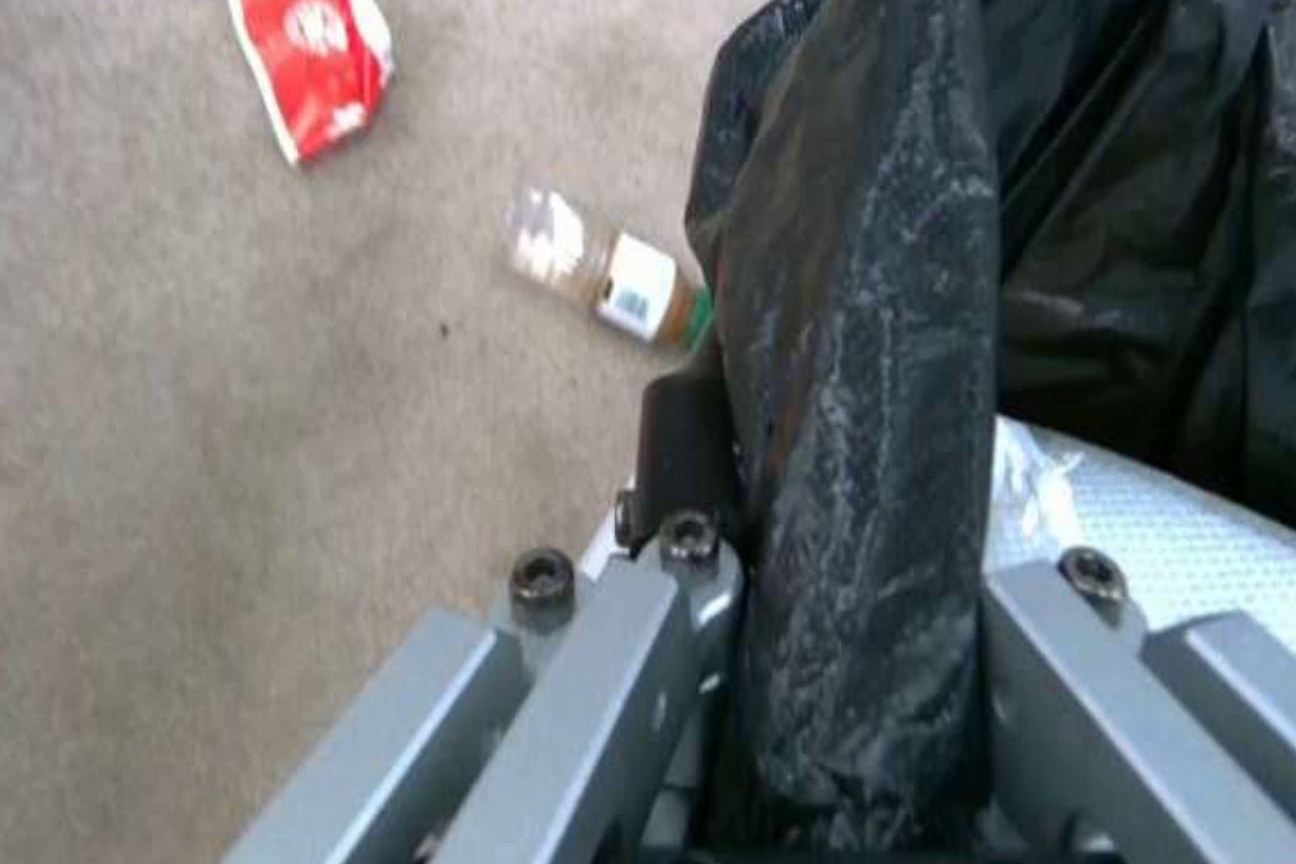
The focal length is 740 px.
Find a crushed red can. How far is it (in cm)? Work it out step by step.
Location: (311, 29)
Opposite edges: (246, 54), (377, 5)
Size in pixels = √((377 − 246)² + (54 − 5)²) = 140 px
Physical size ≈ 9.8 cm
Depth = focal length × physical size ÷ size in pixels = 740 × 9.8 ÷ 140 = 51.8 cm
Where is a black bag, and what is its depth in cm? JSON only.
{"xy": [1067, 157], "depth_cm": 17.3}
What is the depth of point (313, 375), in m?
0.467
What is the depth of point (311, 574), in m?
0.421
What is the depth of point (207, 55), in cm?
53.0
